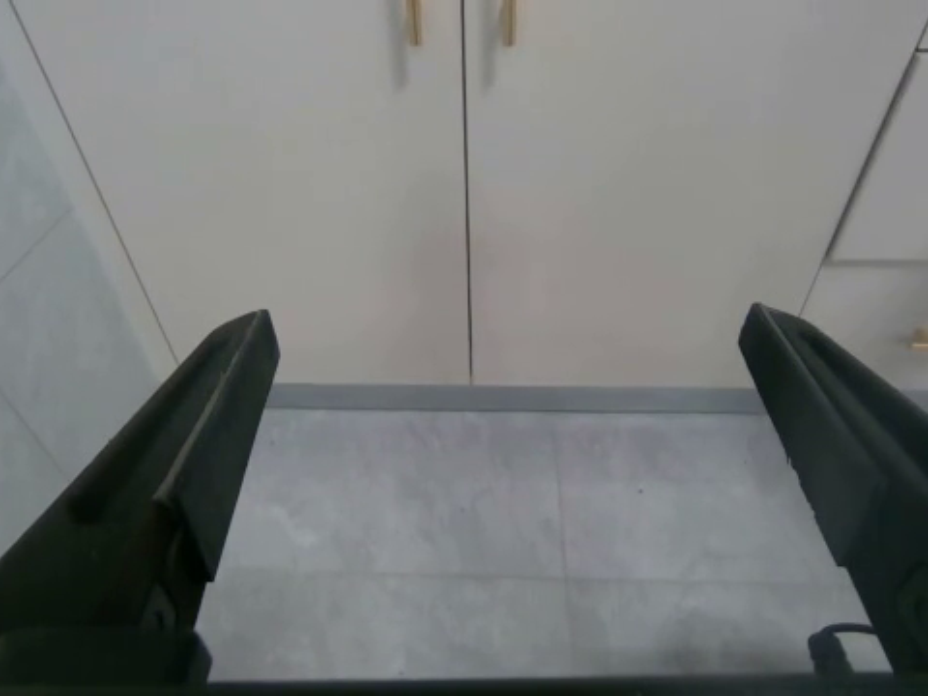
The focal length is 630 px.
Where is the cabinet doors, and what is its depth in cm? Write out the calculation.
Position in the image: (662, 174)
Endpoints: (470, 193), (849, 193)
Apparent size = 849 - 470 = 379 px
Physical size ≈ 41.3 cm
Distance = focal length × physical size / apparent size = 630 × 41.3 / 379 = 68.7 cm
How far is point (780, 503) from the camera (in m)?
0.874
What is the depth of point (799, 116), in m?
0.615
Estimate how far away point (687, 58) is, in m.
0.582
